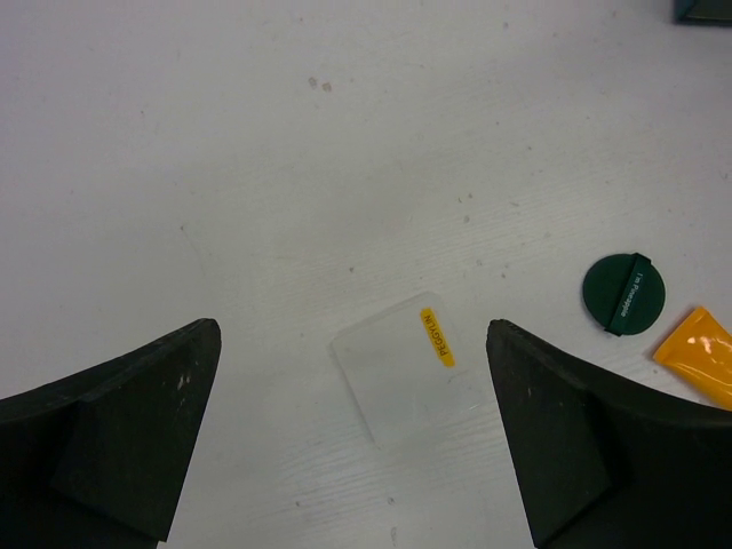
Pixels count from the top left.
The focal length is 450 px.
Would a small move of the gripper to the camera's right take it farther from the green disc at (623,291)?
no
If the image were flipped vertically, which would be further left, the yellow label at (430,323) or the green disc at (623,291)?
the yellow label
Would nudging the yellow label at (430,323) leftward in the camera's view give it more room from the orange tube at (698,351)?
yes
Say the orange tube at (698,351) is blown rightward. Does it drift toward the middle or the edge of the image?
the edge
